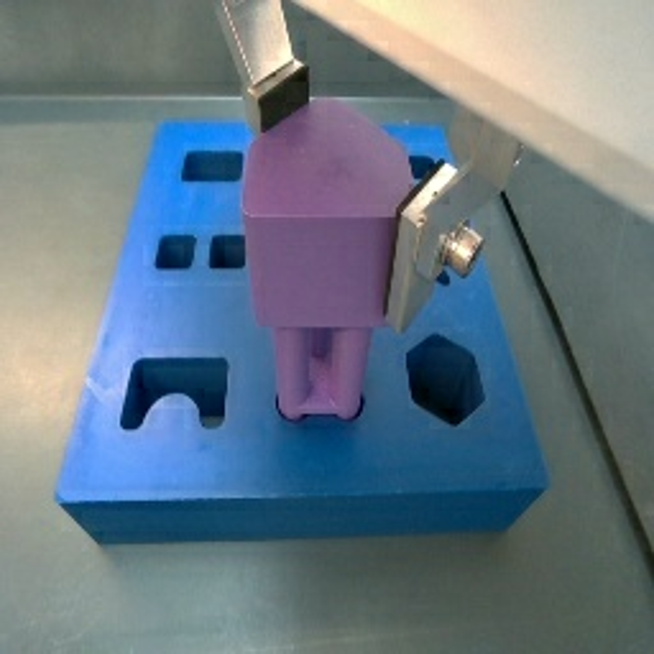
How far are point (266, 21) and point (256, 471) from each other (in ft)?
0.44

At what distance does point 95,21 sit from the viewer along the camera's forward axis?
391 mm

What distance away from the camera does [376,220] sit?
0.11 metres

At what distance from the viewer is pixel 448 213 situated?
0.11 m

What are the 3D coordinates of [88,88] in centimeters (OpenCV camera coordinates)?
(-24.5, -19.0, 41.8)

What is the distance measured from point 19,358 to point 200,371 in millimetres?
141

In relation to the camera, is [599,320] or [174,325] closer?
[174,325]

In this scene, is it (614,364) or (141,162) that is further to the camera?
(141,162)

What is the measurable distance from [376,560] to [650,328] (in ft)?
0.63

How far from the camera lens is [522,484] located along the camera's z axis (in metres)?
0.18

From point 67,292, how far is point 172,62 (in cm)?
23.1

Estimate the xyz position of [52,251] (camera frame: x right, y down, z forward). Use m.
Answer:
(-0.207, -0.044, 0.306)

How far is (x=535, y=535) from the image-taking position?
221 millimetres

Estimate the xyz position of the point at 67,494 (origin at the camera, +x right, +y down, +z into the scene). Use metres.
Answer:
(-0.110, 0.055, 0.172)

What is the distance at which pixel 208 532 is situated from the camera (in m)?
0.20

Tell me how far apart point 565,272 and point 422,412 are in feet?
0.56

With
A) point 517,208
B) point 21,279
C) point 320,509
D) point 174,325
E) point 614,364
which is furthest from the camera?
point 517,208

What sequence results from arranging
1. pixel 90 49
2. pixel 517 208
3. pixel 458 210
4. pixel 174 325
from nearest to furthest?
pixel 458 210 → pixel 174 325 → pixel 517 208 → pixel 90 49

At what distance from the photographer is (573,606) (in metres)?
0.20

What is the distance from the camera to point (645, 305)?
0.24 metres

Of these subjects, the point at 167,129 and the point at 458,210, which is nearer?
the point at 458,210

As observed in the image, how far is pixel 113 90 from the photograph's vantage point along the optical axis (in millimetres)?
419

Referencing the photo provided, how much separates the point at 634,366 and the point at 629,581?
9.1cm
